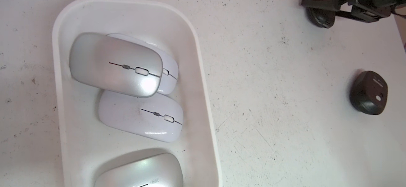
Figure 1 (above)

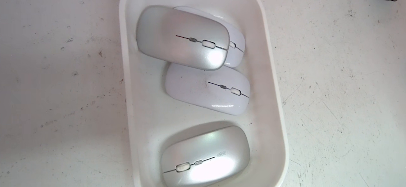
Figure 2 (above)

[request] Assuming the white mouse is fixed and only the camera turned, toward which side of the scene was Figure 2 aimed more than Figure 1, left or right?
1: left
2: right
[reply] 1: left
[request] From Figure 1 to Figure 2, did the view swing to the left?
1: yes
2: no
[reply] 1: yes
